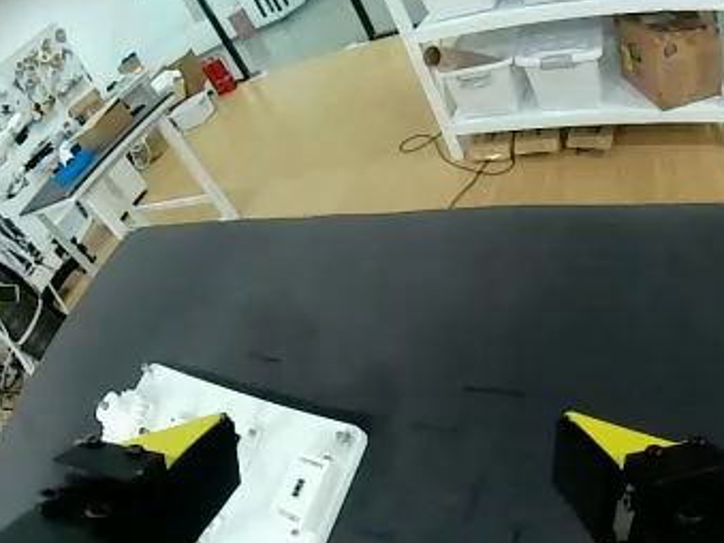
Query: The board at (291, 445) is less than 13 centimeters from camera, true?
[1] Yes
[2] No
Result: 2
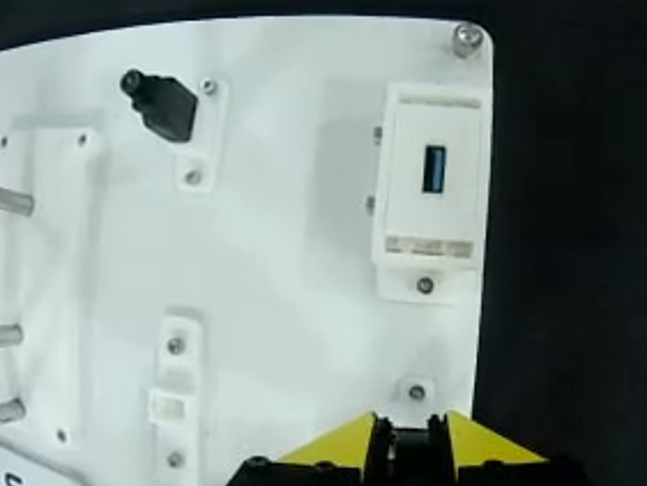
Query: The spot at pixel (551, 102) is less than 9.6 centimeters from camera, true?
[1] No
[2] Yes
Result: 1
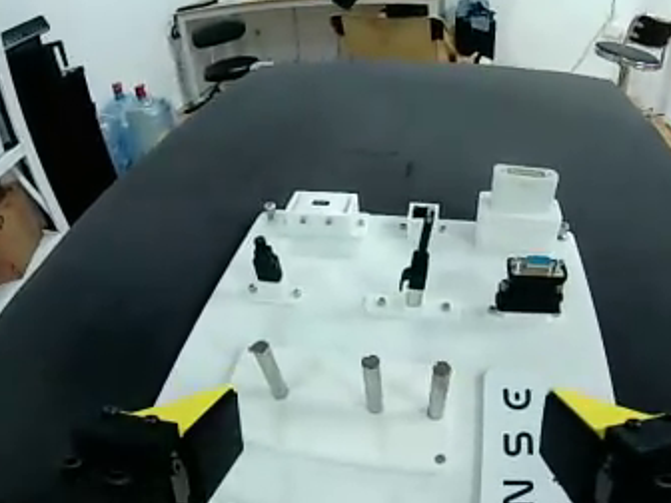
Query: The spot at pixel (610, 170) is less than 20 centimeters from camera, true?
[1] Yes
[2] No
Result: 2
